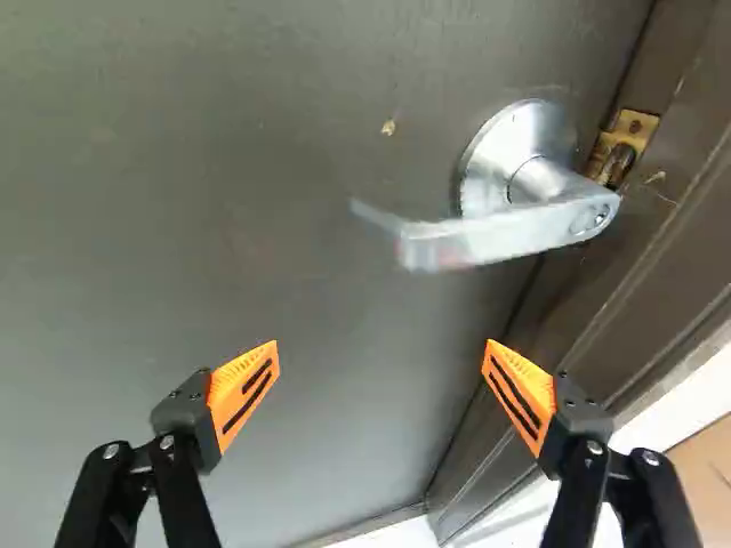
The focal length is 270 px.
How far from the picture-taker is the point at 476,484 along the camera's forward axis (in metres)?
0.461

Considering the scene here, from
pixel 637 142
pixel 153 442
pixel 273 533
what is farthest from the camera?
pixel 273 533

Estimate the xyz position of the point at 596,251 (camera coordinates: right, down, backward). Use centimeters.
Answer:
(16.3, -2.5, -19.9)

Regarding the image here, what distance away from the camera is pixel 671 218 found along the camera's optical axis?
15.6cm

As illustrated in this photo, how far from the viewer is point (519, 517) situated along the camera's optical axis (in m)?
0.738

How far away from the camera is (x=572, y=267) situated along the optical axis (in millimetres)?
218

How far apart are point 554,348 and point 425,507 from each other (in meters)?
0.734

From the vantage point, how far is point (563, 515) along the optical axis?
0.267 ft

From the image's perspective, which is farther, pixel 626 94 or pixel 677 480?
pixel 626 94

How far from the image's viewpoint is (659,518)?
0.078 meters

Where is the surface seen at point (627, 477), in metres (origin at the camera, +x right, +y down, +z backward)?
(0.094, 0.072, -0.097)

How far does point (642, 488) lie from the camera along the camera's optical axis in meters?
0.091

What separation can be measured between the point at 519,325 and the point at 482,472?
0.976 ft

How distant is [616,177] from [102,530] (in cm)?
30.1

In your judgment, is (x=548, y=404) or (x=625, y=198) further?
(x=625, y=198)

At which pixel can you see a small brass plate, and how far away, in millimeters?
(631,130), 167 millimeters

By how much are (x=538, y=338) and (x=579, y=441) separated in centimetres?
17.7

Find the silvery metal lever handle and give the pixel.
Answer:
[514,228]

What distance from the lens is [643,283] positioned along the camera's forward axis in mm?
178
